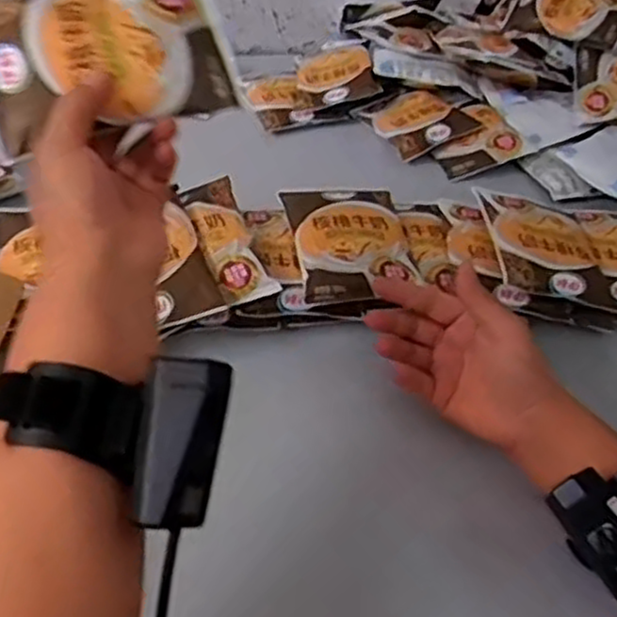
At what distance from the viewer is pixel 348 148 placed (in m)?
0.84

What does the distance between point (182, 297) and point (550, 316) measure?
29.0 cm

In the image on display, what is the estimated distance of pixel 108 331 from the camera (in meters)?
0.34

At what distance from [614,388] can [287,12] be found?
0.66 m

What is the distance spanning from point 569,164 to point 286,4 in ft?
1.49

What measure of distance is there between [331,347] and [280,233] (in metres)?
0.12

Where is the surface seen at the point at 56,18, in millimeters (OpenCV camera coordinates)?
(-137, -157, 401)

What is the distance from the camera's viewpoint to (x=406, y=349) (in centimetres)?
52.7

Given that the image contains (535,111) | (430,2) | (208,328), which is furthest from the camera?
(430,2)

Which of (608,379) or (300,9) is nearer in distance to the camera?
(608,379)

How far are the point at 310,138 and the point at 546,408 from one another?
1.541ft

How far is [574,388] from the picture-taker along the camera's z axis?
0.61 meters

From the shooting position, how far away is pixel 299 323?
1.928 feet

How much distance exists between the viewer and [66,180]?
0.35 meters

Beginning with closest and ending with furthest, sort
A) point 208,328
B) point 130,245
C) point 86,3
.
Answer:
1. point 130,245
2. point 86,3
3. point 208,328

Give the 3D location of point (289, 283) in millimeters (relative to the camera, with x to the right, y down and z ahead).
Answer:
(-15, -20, 586)

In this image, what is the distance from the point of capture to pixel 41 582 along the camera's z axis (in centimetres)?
28.8

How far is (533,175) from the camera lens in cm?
79.5

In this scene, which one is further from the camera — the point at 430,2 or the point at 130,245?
the point at 430,2

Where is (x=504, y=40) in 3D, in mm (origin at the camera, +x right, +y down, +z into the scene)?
(228, -313, 865)

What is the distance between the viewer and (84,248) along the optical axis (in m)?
0.34

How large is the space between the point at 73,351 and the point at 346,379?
0.26 m

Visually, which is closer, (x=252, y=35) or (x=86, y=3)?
(x=86, y=3)
